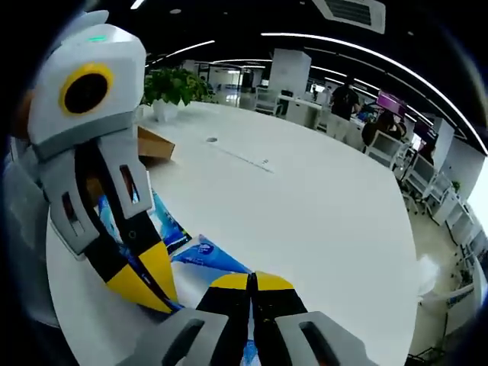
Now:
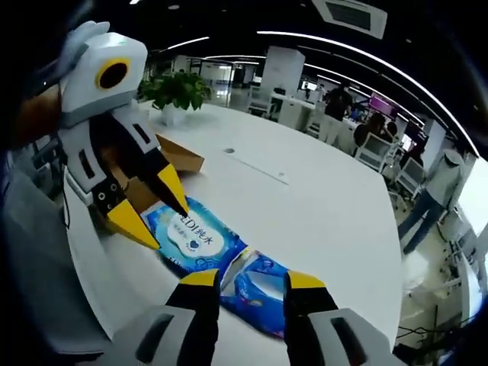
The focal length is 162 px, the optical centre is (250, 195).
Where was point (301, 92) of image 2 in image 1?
[309, 94]
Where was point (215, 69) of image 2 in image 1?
[223, 74]
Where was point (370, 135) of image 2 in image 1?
[378, 133]
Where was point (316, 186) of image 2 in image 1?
[310, 175]
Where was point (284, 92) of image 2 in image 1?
[291, 94]
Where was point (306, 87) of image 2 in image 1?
[314, 89]
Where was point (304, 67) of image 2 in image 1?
[311, 69]
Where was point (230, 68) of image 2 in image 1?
[239, 72]
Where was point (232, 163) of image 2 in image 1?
[212, 152]
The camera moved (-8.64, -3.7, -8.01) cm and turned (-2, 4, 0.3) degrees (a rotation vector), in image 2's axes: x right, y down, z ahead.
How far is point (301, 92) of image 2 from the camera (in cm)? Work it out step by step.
Same point in image 1: (309, 94)
Lens distortion: too large to triangulate
Depth: about 430.0 cm
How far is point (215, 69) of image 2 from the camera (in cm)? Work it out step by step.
Same point in image 1: (223, 74)
Lens distortion: too large to triangulate
Depth: about 457.5 cm
